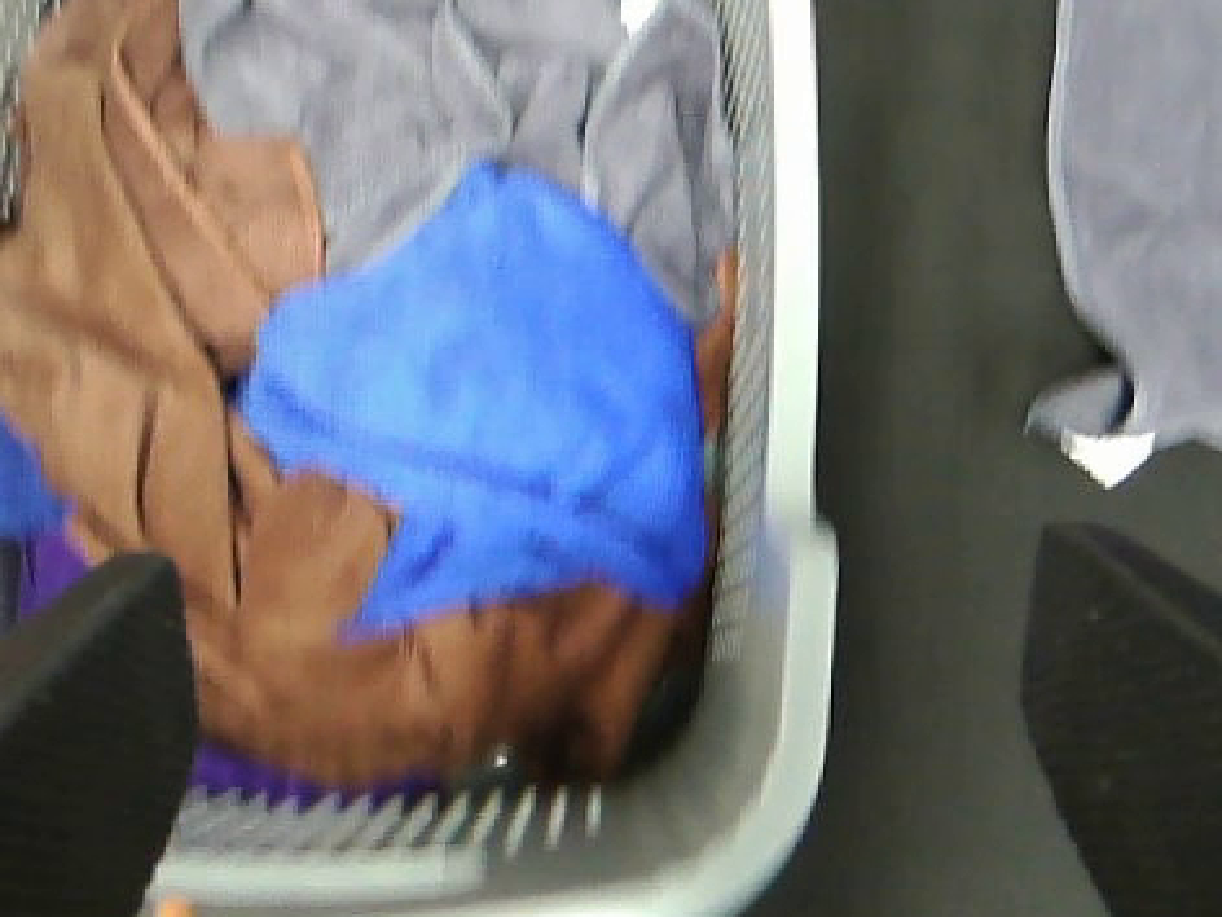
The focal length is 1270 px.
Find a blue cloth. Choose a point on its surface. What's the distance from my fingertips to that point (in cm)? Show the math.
Where the fingertips would meet: at (595, 628), depth ≈ 12.1 cm
Blue cloth: at (493, 376), depth ≈ 40.5 cm
Forward = object depth − fingertip depth = 40.5 − 12.1 = 28.4 cm
Right of the fingertips ≈ -3.3 cm
Down from the fingertips ≈ -0.5 cm
Distance = √(forward² + right² + down²) = √(28.4² + (-3.3)² + (-0.5)²) = 28.6 cm
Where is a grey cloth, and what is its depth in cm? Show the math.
Location: (464, 14)
Opposite edges: (183, 37), (721, 113)
Span in pixels = √((721 − 183)² + (113 − 37)²) = 543 px
True span ≈ 18.3 cm
Distance = focal length × true span ÷ span in pixels = 1270 × 18.3 ÷ 543 = 42.8 cm
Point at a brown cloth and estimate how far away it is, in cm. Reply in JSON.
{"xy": [110, 304], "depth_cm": 41.0}
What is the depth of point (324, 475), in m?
0.413
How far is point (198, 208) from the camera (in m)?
0.420
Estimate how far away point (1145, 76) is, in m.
0.502
